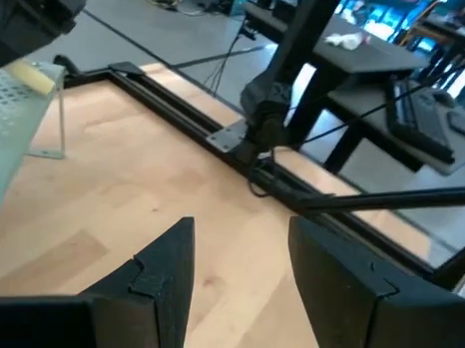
Input: How far must I translate sideways so my jaws align with the pale cream stick, in cm? Round it.
Output: 21 left
Input: in gripper frame, up/down to the pale cream stick, in cm? Round it.
Output: 4 up
Input: By how much should the gripper move forward to bring its tips level with the pale cream stick, in cm? Round it. Digits only.
Output: 27
